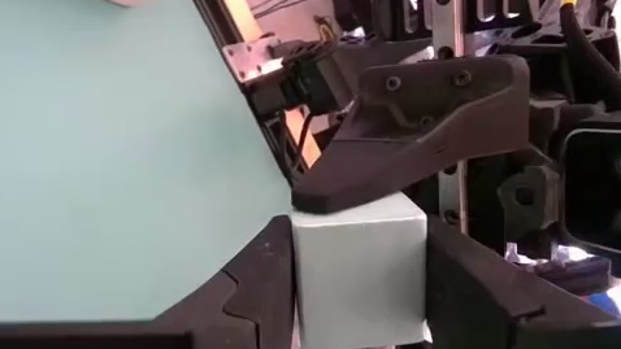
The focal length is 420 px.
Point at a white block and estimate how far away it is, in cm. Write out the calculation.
Location: (359, 245)
Endpoints: (298, 277), (424, 268)
Apparent span = √((424 − 298)² + (277 − 268)²) = 126 px
True span ≈ 2.7 cm
Distance from the camera = focal length × true span ÷ apparent span = 420 × 2.7 ÷ 126 = 9.0 cm
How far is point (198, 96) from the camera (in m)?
0.477
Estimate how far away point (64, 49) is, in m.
0.343
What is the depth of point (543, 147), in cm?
15.3
